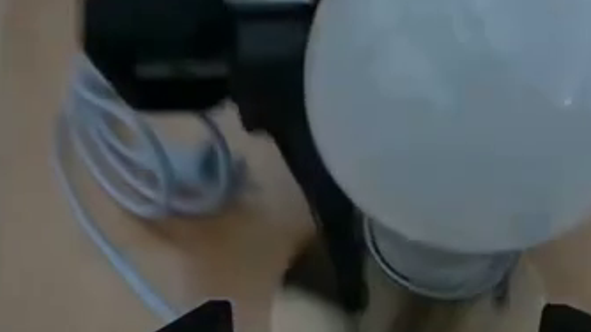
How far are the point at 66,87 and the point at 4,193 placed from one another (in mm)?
62

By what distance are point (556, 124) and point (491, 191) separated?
14 mm

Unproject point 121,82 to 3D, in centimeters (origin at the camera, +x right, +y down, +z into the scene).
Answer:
(-5.4, -2.6, 18.5)

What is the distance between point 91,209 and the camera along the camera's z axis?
24.1 centimetres

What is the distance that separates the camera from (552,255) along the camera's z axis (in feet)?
0.713

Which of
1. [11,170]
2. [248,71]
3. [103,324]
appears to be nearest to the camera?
[248,71]

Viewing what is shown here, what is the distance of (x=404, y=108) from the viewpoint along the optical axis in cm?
8.5

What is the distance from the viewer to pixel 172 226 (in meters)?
0.235

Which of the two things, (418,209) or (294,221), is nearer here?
(418,209)

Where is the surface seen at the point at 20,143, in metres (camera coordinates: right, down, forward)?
(-0.122, -0.009, 0.264)

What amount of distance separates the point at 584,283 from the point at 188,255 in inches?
6.00

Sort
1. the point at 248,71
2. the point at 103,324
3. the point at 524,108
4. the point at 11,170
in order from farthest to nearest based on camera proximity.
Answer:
the point at 11,170 > the point at 103,324 > the point at 248,71 > the point at 524,108

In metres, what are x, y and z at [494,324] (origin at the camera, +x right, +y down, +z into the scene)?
(0.071, 0.057, 0.199)

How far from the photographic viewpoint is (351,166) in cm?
9.1

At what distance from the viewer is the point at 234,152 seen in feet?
0.840

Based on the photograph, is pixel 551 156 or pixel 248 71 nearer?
pixel 551 156

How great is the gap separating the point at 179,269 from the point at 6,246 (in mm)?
72

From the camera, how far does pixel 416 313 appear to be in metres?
0.204

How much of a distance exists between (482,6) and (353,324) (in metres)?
0.145

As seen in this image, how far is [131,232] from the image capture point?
0.768ft

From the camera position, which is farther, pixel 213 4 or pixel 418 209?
pixel 213 4

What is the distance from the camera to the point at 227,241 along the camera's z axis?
9.04 inches

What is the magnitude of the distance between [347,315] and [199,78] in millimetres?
97
